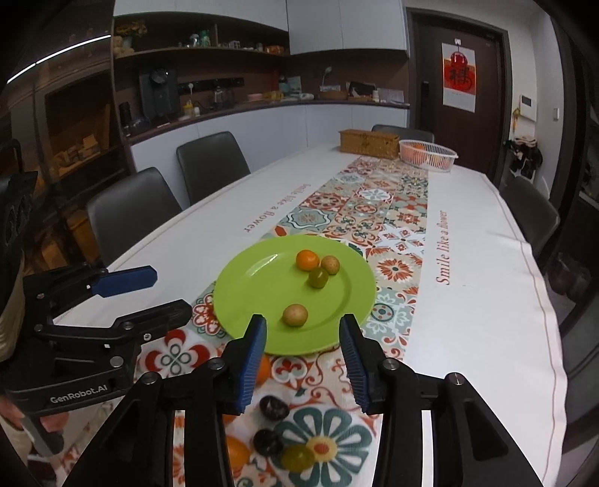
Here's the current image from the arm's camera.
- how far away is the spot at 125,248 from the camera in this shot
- 685 millimeters
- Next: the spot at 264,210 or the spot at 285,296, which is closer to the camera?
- the spot at 285,296
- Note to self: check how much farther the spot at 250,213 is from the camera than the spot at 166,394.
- 454 millimeters
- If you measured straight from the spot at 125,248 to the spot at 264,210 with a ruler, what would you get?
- 609 millimeters
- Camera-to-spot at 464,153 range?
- 1645 millimeters
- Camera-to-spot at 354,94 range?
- 1611 millimeters
